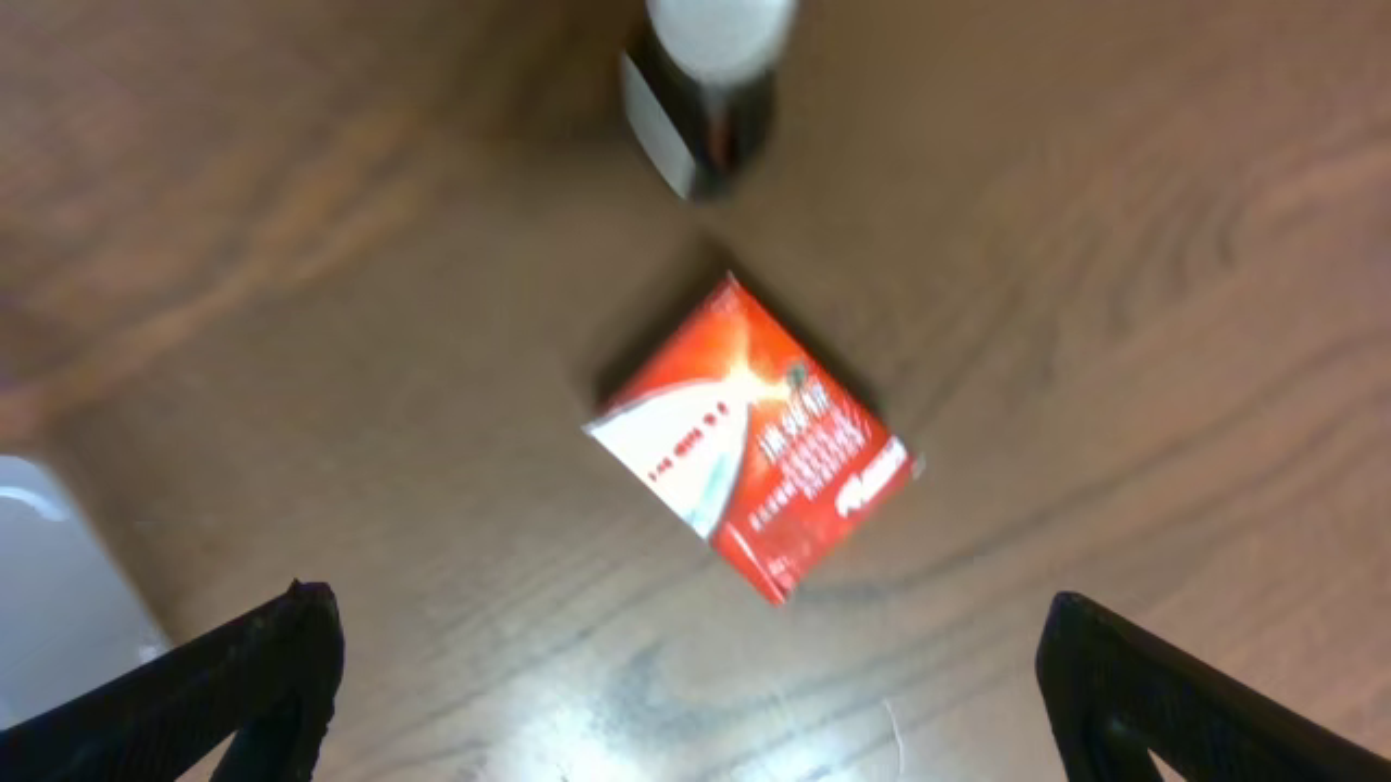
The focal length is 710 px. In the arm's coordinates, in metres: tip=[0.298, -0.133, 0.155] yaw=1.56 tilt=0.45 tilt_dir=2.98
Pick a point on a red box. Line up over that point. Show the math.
Red box: at (748, 461)
Spot straight below the gripper: (659, 503)
Error right in the picture: about 0.029 m
Error up in the picture: about 0.013 m
Picture right, in the arm's axes = (cos(yaw), sin(yaw)) = (cos(1.56), sin(1.56)) = (0.011, 1.000)
Picture up, in the arm's axes = (-sin(yaw), cos(yaw)) = (-1.000, 0.011)
Move = error right * picture right + error up * picture up = 0.029 * (0.011, 1.000) + 0.013 * (-1.000, 0.011) = (-0.013, 0.029) m
Target = tip + move = (0.298, -0.133) + (-0.013, 0.029) = (0.285, -0.104) m
Length of the move = sqrt((-0.013)^2 + 0.029^2) = 0.032 m
Lined up already (within 0.02 m)? 0.032 >= 0.02, so no
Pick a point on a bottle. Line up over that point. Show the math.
Bottle: at (705, 70)
Spot straight below the gripper: (659, 503)
Error right in the picture: about 0.007 m
Error up in the picture: about 0.107 m
Picture right, in the arm's axes = (cos(yaw), sin(yaw)) = (cos(1.56), sin(1.56)) = (0.011, 1.000)
Picture up, in the arm's axes = (-sin(yaw), cos(yaw)) = (-1.000, 0.011)
Move = error right * picture right + error up * picture up = 0.007 * (0.011, 1.000) + 0.107 * (-1.000, 0.011) = (-0.107, 0.008) m
Target = tip + move = (0.298, -0.133) + (-0.107, 0.008) = (0.191, -0.125) m
Length of the move = sqrt((-0.107)^2 + 0.008^2) = 0.107 m
Lined up already (within 0.02 m)? 0.107 >= 0.02, so no
